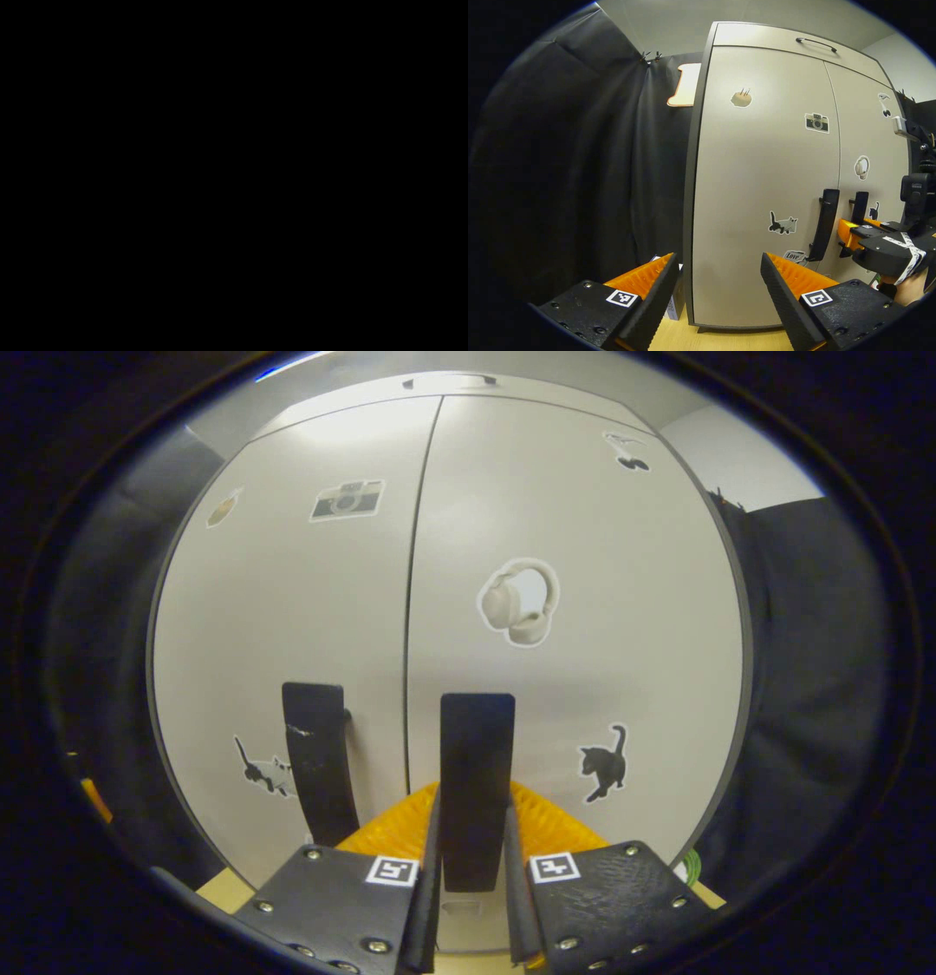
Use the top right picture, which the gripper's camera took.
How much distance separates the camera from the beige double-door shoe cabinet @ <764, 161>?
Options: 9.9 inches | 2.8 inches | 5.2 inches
9.9 inches
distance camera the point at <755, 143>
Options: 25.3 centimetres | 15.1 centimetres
25.3 centimetres
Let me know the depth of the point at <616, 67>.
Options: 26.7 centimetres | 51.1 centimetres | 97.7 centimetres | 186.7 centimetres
51.1 centimetres
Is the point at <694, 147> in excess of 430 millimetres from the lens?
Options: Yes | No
No
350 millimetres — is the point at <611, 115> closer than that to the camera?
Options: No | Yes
No
